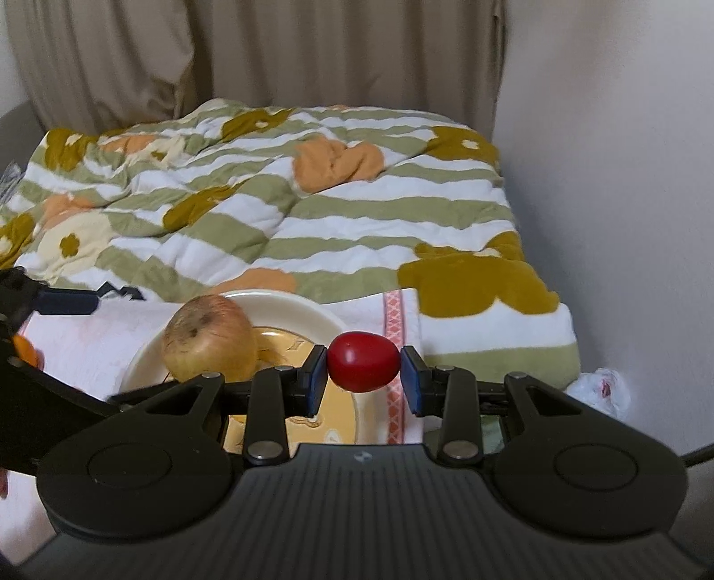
As the crow flies, the surface at (502, 349) to the small glossy red tomato at (364, 362) is 293 millimeters.
The striped blanket at (313, 223) is at a depth of 668 millimeters.
The small glossy red tomato at (364, 362) has a depth from the camera of 134 millimeters.
The estimated depth of the surface at (114, 113) from the camera is 1006 millimeters.
The depth of the surface at (295, 357) is 252 millimeters.
Straight-line distance, the striped blanket at (313, 223) to the surface at (114, 113): 1182 millimeters.
